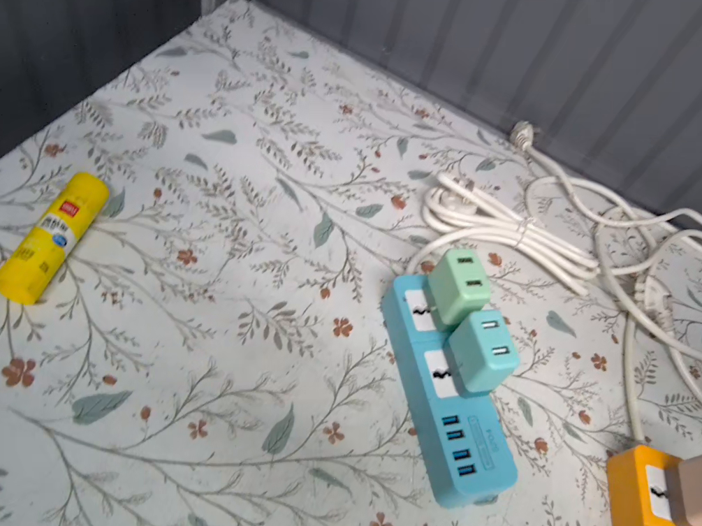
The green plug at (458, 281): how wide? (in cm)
Something like 4.1 centimetres.
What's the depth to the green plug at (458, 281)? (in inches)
12.6 inches, roughly.
